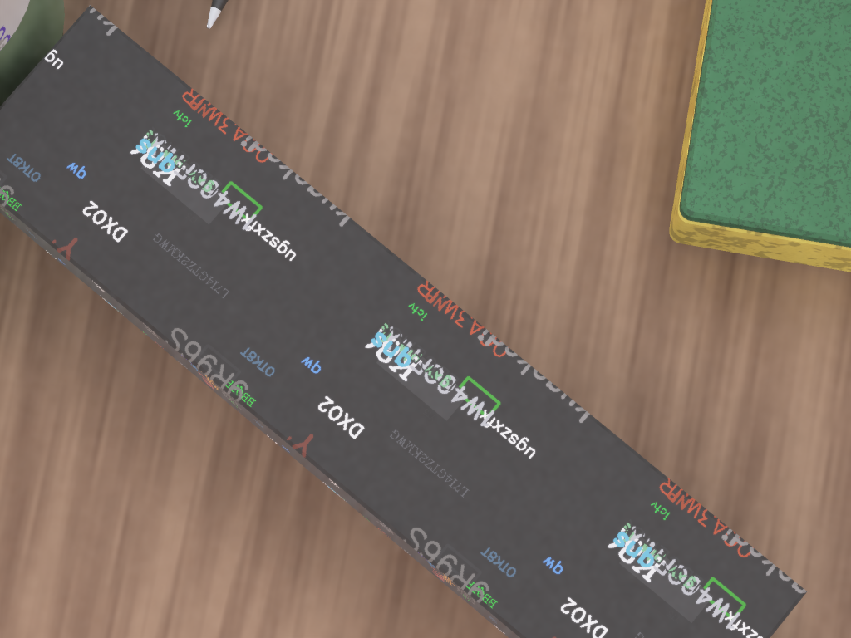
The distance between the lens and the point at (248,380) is fifty-two centimetres.
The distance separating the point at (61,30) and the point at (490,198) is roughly eleven centimetres.
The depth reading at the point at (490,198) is fifty-six centimetres.
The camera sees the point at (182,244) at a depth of fifty-two centimetres.
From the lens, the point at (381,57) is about fifty-seven centimetres away.
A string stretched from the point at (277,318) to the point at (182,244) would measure three centimetres.
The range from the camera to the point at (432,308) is fifty-two centimetres.
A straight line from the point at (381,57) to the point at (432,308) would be eight centimetres long.
